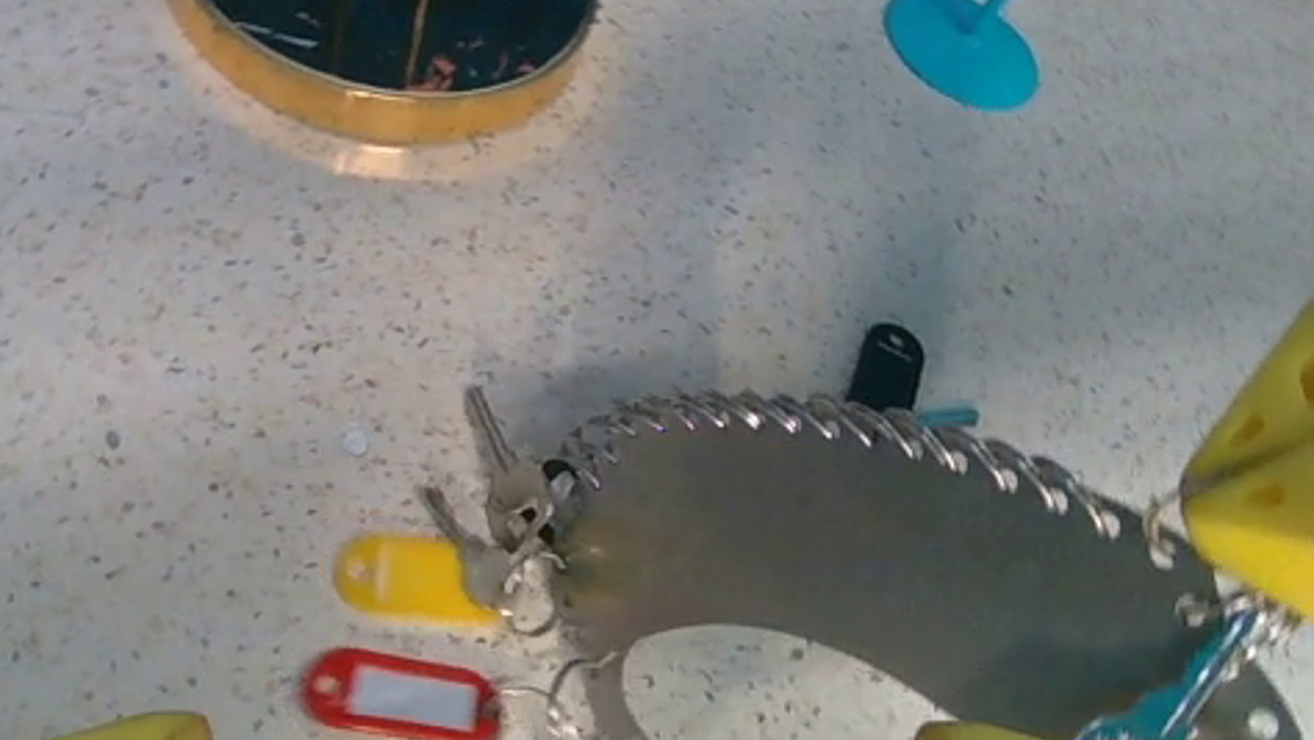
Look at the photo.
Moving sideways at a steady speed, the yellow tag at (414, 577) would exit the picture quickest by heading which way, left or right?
Left.
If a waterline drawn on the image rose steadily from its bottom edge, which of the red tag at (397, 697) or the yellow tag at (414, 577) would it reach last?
The yellow tag.
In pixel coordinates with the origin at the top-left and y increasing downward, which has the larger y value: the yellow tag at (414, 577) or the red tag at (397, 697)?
The red tag.
